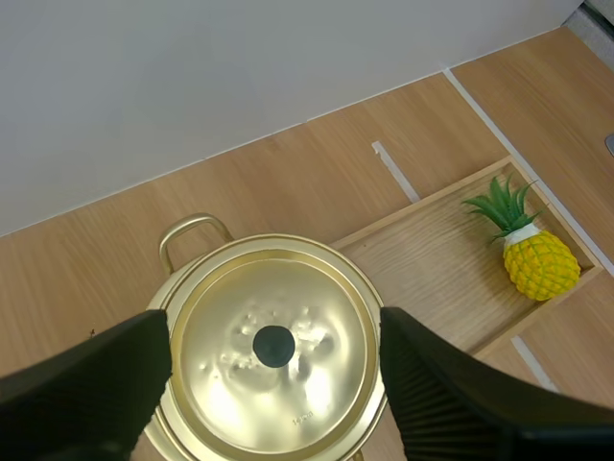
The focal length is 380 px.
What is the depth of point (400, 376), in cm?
9.6
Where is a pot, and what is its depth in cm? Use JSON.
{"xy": [275, 379], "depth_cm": 25.2}
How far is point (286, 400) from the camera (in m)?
0.249
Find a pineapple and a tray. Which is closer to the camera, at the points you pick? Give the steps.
Pineapple: pixel (542, 268), depth ~ 34.5 cm
Tray: pixel (434, 264), depth ~ 38.3 cm
Comparison: 34.5 < 38.3
Answer: pineapple
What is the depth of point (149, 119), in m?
0.298
